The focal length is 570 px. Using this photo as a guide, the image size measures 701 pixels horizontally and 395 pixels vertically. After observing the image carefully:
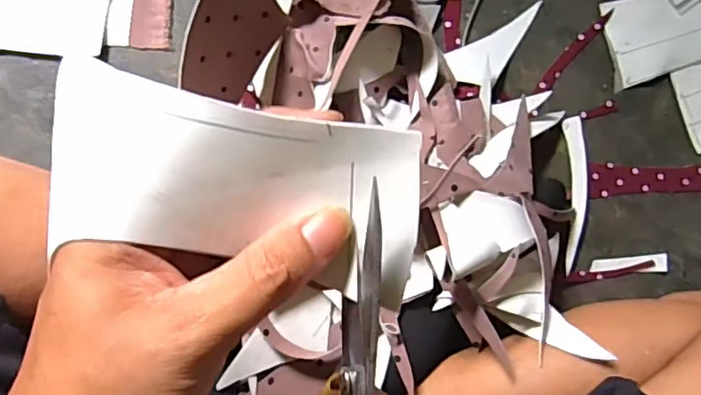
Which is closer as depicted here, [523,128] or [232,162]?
[232,162]

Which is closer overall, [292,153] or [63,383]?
[63,383]

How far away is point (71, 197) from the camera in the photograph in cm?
19.8

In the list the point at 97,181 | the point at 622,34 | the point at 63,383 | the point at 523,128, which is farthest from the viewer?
the point at 622,34

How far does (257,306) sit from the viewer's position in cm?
18.5

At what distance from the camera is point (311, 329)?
413 mm

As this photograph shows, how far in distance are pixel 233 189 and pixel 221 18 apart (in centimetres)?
23.8

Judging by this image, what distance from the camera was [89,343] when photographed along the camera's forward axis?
0.17 m

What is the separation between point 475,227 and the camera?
0.38 m

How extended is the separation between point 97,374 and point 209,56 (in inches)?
11.03

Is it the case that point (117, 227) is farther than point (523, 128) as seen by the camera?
No

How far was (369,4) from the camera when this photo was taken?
434 mm

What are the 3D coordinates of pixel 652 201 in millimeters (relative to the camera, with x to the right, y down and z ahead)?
(278, 4, 527)

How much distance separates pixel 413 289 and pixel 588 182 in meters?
0.21

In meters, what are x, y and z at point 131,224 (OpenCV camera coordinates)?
(-0.071, 0.009, 0.185)

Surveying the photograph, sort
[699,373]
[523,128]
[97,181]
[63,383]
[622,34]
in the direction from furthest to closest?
1. [622,34]
2. [523,128]
3. [699,373]
4. [97,181]
5. [63,383]

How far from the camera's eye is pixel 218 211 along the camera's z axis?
198mm

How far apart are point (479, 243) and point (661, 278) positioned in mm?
255

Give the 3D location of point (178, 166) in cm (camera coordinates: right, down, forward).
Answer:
(-5.6, -1.0, 18.7)

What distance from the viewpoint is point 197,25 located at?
37.7 cm

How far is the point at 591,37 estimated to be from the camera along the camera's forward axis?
0.52 meters

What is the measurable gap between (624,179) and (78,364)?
1.598 ft

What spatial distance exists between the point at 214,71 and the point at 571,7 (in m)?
0.33
